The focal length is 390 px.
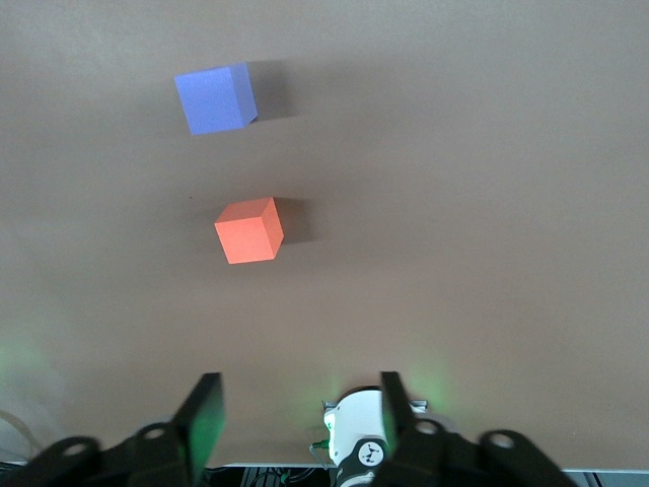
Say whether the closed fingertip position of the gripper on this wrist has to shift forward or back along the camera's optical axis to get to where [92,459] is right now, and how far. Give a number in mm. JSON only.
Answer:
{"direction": "back", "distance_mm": 62}

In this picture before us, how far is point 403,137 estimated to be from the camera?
0.458 metres

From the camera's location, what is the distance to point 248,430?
2.574 ft

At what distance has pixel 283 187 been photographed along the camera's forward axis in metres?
0.506

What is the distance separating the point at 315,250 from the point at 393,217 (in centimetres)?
11.8

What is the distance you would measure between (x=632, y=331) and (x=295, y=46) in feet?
1.964

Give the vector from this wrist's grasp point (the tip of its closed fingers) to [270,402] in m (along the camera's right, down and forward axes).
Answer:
(-0.095, 0.234, 0.567)

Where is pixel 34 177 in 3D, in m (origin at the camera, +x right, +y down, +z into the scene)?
(-0.404, -0.094, 0.538)

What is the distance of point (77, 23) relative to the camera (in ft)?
1.421

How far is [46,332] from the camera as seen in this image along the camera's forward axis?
2.295ft

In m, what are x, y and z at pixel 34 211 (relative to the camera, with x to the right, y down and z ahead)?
(-0.427, -0.049, 0.568)

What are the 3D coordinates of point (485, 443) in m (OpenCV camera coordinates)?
(0.042, 0.053, 0.103)

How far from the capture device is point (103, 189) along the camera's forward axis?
21.12 inches

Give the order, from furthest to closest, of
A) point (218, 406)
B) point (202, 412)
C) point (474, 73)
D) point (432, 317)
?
1. point (432, 317)
2. point (474, 73)
3. point (218, 406)
4. point (202, 412)

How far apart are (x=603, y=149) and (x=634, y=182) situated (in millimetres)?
59

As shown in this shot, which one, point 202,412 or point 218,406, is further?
point 218,406

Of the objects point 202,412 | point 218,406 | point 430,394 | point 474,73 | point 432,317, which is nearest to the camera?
point 202,412

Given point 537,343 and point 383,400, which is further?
point 537,343

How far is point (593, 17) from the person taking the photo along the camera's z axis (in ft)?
1.244

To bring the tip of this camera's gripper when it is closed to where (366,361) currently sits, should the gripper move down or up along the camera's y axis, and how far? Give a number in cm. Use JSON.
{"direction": "down", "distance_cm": 13.4}

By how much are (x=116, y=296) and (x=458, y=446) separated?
651 mm

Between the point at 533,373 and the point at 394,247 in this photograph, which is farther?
the point at 533,373

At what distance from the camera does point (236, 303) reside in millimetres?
616

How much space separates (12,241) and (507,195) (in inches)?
28.35

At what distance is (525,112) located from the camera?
1.407ft

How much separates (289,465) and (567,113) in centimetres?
81.4

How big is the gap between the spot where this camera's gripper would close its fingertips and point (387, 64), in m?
0.369
